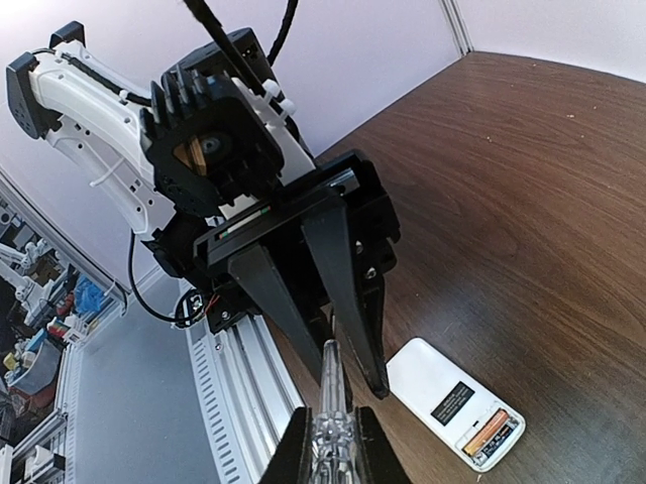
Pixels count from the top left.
point x=441, y=137 camera depth: 512 mm
point x=98, y=12 rearward offset from point x=262, y=305: 269 mm
larger camera distance point x=568, y=435 or point x=611, y=279: point x=611, y=279
point x=127, y=63 vs point x=496, y=326 nearer camera: point x=496, y=326
point-to-point distance point x=568, y=435–point x=611, y=279: 149 mm
